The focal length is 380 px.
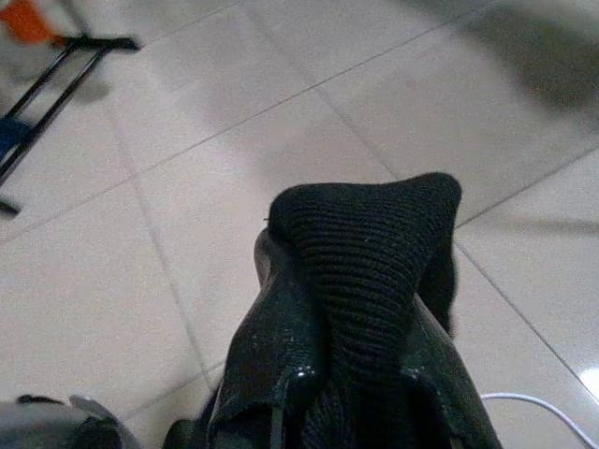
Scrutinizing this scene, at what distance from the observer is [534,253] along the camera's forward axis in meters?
0.734

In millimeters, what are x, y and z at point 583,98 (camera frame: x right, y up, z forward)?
(670, 290, 899)

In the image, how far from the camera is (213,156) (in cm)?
98.6

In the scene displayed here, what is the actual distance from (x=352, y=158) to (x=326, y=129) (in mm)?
116

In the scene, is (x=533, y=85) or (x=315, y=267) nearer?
(x=315, y=267)

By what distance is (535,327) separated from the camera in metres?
0.672

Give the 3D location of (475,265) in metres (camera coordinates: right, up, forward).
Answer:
(0.342, -0.088, 0.742)

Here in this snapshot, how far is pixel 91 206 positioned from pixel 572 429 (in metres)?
1.110

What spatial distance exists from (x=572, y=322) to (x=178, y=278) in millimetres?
773

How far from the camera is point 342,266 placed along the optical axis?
6.1cm

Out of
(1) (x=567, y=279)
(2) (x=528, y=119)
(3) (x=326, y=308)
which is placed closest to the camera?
(3) (x=326, y=308)

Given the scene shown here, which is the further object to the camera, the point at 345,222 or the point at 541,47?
the point at 541,47

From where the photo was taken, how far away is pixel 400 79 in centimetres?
100.9

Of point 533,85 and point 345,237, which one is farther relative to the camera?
point 533,85

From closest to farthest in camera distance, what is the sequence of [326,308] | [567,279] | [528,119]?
[326,308], [567,279], [528,119]

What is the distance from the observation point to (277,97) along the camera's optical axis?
1052 millimetres

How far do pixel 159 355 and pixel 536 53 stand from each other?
116.2 cm

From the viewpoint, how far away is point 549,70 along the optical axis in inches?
37.25

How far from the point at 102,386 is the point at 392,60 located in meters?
1.062

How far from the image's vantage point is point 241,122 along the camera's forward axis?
103.1 centimetres

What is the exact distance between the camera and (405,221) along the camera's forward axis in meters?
0.068

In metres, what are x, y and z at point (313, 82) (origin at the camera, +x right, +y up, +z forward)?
(0.033, 0.386, 1.058)

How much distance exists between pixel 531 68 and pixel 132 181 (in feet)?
3.506
